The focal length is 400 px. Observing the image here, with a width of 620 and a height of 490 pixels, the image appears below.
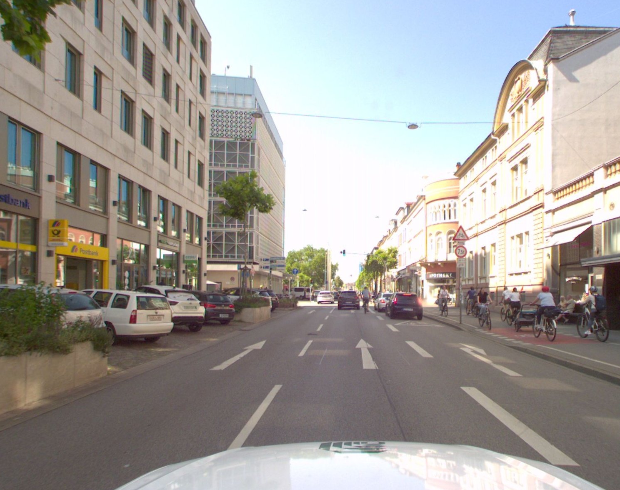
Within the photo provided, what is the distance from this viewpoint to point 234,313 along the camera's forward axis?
17.8 metres

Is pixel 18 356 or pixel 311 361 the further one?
pixel 311 361

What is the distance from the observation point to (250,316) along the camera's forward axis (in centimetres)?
1981

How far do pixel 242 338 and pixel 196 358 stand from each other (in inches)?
165

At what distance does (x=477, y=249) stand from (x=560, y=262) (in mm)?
11885

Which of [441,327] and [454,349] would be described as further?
[441,327]

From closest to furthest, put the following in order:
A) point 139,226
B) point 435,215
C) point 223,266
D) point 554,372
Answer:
point 554,372 < point 139,226 < point 435,215 < point 223,266

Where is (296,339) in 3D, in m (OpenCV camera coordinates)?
(-0.40, 3.02, 12.87)

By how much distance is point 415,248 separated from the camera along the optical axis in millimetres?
60462

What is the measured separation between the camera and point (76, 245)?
2107 cm

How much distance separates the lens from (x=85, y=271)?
73.5ft

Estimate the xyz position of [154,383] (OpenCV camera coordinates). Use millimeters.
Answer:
(-2601, 2334, 6891)

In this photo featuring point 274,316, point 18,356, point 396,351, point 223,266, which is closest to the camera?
point 18,356

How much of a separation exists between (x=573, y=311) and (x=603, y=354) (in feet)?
31.0

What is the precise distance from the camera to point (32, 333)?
6.13m

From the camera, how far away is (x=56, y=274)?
1963 cm

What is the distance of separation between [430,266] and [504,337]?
37.4 meters

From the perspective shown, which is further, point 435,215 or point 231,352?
point 435,215

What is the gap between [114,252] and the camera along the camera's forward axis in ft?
79.5

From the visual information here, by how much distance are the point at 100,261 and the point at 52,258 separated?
3.76 meters

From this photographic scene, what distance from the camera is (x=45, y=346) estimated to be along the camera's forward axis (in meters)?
6.11

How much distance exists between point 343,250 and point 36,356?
46618 mm

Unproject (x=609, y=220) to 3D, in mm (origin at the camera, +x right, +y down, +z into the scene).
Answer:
(11400, -942, 14533)
